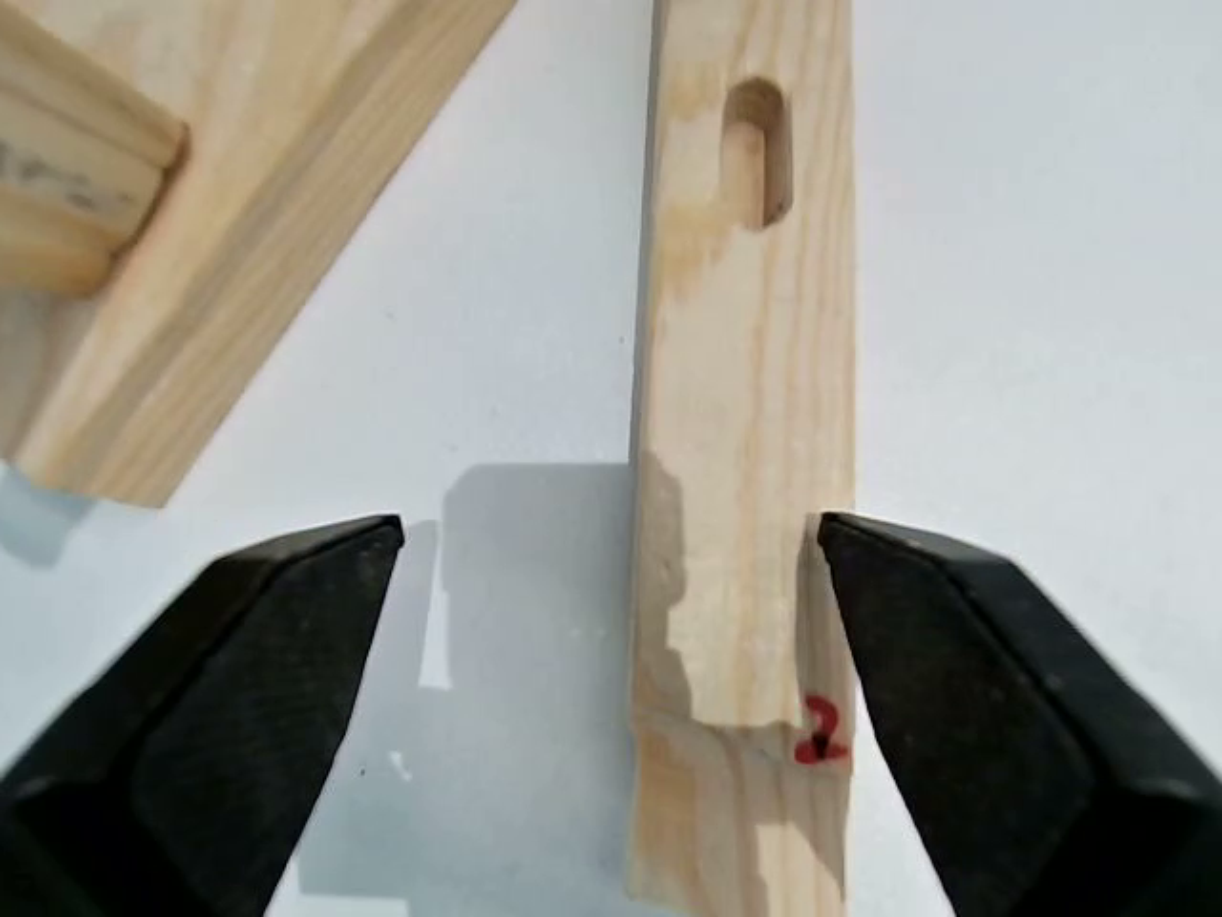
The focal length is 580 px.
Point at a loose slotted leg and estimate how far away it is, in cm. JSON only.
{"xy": [747, 478], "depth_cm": 9.8}
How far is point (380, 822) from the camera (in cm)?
11.2
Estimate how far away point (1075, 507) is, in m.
0.115
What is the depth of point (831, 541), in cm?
9.2
